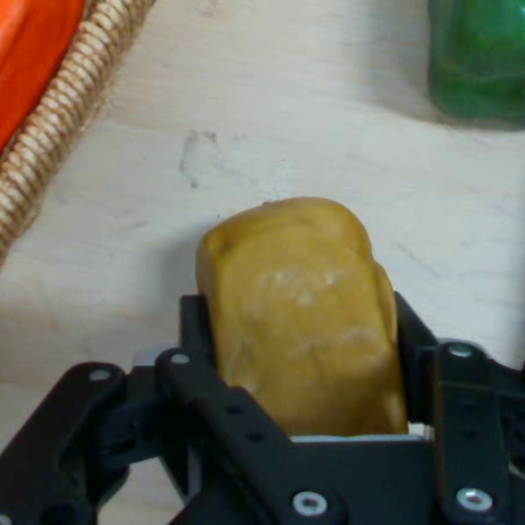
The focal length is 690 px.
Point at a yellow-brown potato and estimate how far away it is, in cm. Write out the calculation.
Position in the image: (306, 315)
Opposite edges: (211, 329), (396, 310)
Span in the image = sqrt((396 - 211)**2 + (329 - 310)**2) = 186 px
Physical span ~ 4.6 cm
Distance from the camera = focal length * physical span / span in the image = 690 * 4.6 / 186 = 17.1 cm
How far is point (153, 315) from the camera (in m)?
0.224
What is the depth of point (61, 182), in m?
0.237
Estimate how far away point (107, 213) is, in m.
0.233
